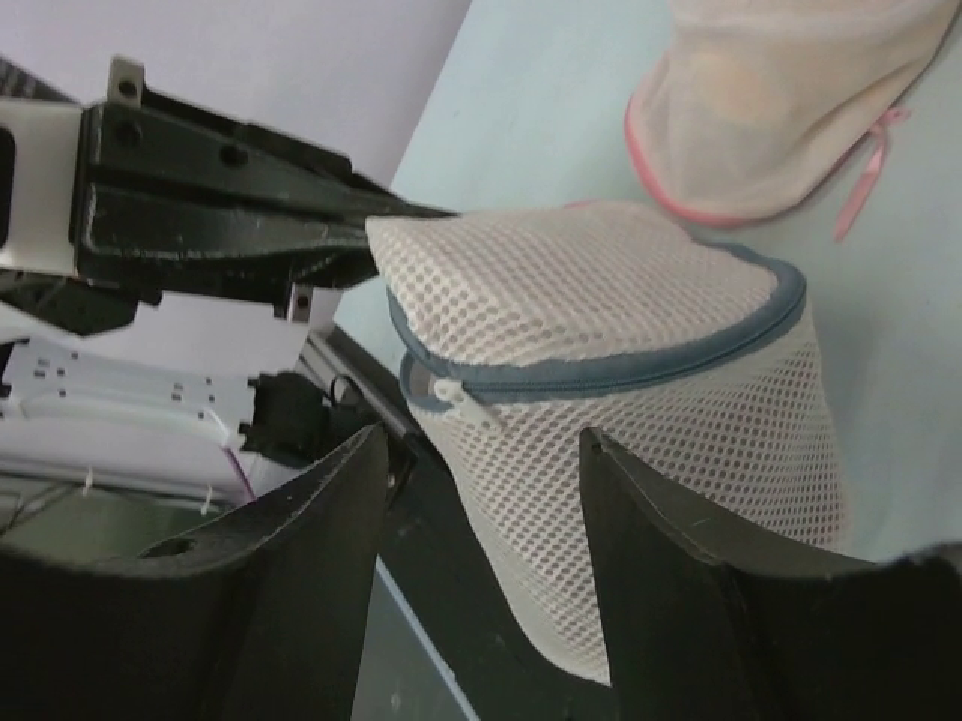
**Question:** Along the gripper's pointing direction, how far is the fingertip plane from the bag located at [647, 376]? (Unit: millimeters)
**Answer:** 21 millimeters.

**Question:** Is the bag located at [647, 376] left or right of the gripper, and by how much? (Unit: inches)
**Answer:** Right 1.8 inches.

